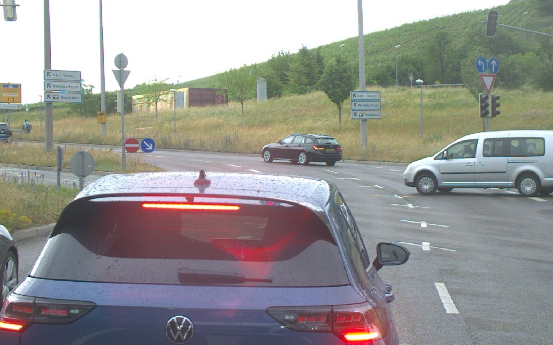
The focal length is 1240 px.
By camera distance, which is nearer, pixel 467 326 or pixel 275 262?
pixel 275 262

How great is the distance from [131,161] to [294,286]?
48415 millimetres

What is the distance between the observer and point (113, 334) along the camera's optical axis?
471 cm

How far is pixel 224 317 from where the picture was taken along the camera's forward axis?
466cm

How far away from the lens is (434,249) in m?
19.8

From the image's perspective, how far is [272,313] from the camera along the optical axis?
4716 mm

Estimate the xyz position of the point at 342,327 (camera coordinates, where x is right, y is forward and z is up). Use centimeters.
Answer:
(25, 469, -59)

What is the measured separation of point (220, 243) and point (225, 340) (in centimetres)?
40

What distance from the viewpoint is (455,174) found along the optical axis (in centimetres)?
3506

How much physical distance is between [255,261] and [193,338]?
38cm

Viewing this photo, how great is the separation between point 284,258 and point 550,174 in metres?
30.0

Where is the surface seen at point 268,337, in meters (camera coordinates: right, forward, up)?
(-0.03, 4.67, -0.62)

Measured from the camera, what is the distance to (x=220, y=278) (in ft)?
15.7

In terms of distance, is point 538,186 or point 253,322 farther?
point 538,186

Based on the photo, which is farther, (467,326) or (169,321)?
(467,326)

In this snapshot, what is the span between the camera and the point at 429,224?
999 inches

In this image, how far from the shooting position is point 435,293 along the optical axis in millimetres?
14342

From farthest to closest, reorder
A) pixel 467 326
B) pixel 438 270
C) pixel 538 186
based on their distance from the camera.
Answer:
pixel 538 186 → pixel 438 270 → pixel 467 326

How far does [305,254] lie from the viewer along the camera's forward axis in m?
4.85

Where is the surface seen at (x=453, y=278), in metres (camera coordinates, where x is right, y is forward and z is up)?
(2.30, 16.11, -1.37)

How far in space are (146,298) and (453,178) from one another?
101 ft

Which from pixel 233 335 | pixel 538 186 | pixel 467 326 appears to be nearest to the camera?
pixel 233 335

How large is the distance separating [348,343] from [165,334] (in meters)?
0.70
